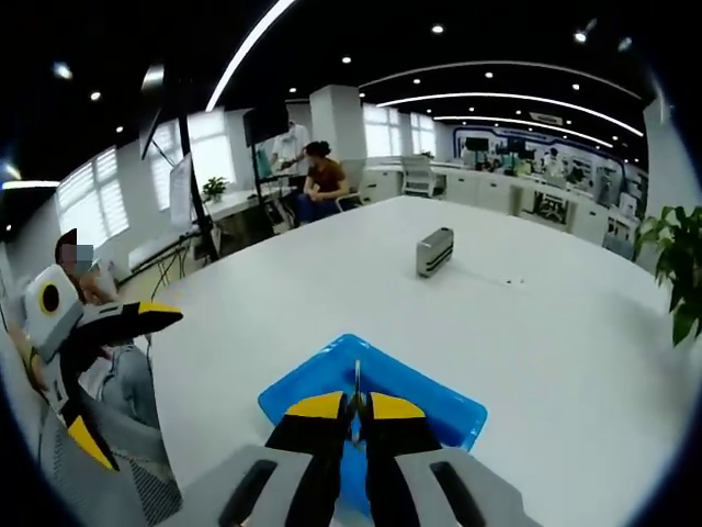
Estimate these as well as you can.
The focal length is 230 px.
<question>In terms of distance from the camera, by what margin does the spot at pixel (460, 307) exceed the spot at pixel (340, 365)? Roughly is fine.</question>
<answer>around 10 cm</answer>
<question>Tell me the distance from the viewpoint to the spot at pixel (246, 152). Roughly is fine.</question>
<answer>around 345 cm</answer>
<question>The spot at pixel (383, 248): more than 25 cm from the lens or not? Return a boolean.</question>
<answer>true</answer>
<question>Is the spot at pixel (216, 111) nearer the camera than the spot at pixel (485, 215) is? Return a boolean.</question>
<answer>false</answer>
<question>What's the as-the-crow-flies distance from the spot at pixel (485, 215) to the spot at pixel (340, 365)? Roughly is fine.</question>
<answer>around 82 cm</answer>
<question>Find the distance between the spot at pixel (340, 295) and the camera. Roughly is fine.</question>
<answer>around 41 cm</answer>
